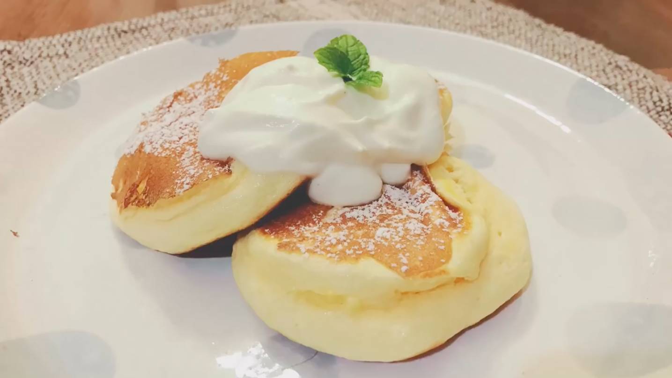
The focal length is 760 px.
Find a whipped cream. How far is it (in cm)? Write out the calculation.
Location: (329, 127)
Edge pixels: (202, 123), (442, 131)
Apparent size = √((442 − 202)² + (131 − 123)²) = 240 px
Physical size ≈ 8.5 cm
Distance from the camera = focal length × physical size / apparent size = 760 × 8.5 / 240 = 26.9 cm
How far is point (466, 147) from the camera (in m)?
0.325
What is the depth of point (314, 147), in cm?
26.0
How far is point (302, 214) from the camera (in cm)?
26.5
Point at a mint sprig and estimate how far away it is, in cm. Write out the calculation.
Location: (349, 61)
Edge pixels: (326, 46), (381, 84)
Apparent size = √((381 − 326)² + (84 − 46)²) = 67 px
Physical size ≈ 2.5 cm
Distance from the camera = focal length × physical size / apparent size = 760 × 2.5 / 67 = 28.4 cm
